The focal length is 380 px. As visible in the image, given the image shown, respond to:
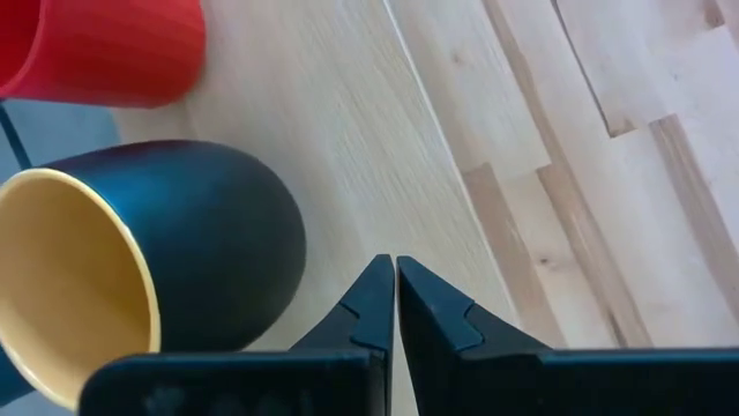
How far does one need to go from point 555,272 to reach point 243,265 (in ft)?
0.87

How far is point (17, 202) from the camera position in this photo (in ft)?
0.43

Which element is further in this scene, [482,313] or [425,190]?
[425,190]

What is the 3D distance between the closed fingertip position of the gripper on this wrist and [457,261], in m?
0.09

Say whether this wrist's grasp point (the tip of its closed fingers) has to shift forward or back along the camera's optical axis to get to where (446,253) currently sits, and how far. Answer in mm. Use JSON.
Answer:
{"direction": "forward", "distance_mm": 80}

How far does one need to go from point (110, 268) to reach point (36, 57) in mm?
90

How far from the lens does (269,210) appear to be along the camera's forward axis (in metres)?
0.16

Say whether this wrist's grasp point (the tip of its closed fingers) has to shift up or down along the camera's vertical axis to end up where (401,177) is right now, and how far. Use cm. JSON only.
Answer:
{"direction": "up", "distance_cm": 3.3}

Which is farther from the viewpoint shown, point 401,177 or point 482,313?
point 401,177

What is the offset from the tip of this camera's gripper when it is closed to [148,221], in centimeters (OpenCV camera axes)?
(-8.0, -1.4, 0.8)

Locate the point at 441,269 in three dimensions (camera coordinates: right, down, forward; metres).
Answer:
(0.038, 0.032, 0.191)

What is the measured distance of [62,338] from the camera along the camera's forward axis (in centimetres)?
14.9

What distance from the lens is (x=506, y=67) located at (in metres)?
0.30

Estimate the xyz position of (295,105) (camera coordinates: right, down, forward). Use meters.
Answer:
(-0.039, -0.055, 0.205)

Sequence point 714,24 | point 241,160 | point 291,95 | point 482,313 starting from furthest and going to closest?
1. point 714,24
2. point 291,95
3. point 241,160
4. point 482,313

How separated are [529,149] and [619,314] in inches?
5.94

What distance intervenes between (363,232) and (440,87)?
6.96 inches

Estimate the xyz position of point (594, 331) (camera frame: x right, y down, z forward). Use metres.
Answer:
(0.187, 0.102, 0.306)

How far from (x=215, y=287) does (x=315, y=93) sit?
115 millimetres

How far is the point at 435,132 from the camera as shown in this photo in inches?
7.17

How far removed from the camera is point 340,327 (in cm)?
6.5

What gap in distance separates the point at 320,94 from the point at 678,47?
25.7 cm

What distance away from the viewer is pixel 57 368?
0.467 ft

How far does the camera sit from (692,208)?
10.73 inches

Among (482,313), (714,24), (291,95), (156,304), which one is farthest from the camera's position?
(714,24)

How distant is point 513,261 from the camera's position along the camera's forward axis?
1.047 feet
